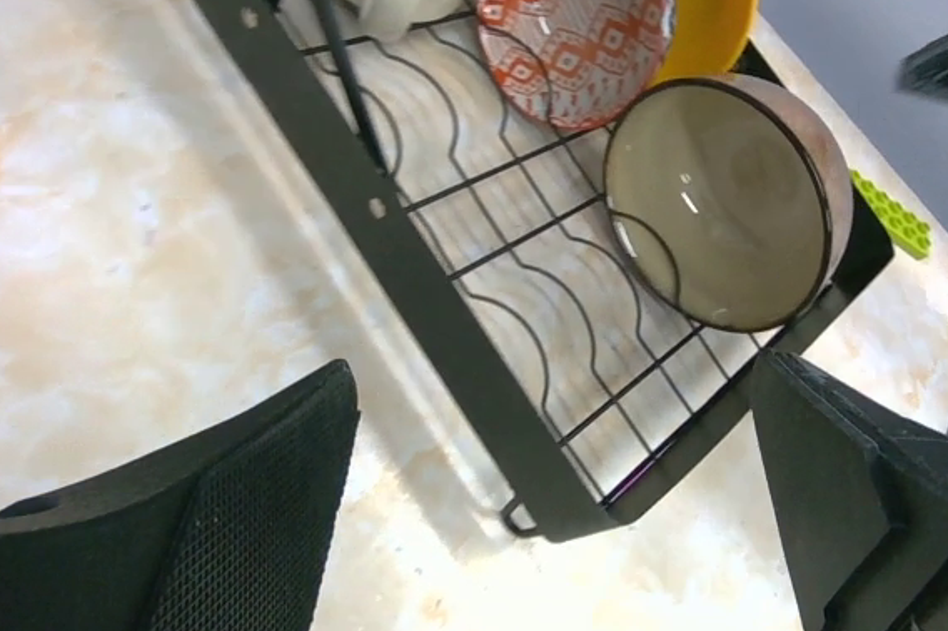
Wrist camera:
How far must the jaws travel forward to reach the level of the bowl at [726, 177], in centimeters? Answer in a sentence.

In the gripper's forward direction, the gap from the tips to the bowl at [726, 177] measures 19.7 cm.

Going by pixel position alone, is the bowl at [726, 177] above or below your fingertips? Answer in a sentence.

In the frame, the bowl at [726, 177] is above the fingertips.

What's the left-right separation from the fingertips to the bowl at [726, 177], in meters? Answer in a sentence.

To be in line with the bowl at [726, 177], the fingertips should slide 0.083 m to the right.

